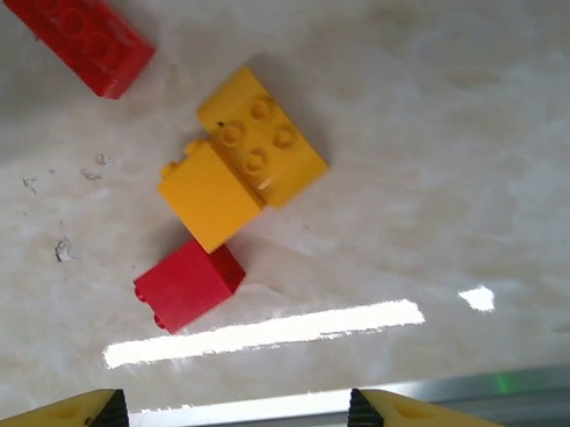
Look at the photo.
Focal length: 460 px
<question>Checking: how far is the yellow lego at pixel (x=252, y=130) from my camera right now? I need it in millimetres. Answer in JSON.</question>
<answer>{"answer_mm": 200}</answer>
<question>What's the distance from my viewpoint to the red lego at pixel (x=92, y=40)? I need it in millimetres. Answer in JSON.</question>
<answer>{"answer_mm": 204}</answer>
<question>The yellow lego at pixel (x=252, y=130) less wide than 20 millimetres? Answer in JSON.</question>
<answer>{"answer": false}</answer>
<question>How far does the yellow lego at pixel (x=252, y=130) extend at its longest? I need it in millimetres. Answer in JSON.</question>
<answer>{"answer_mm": 59}</answer>
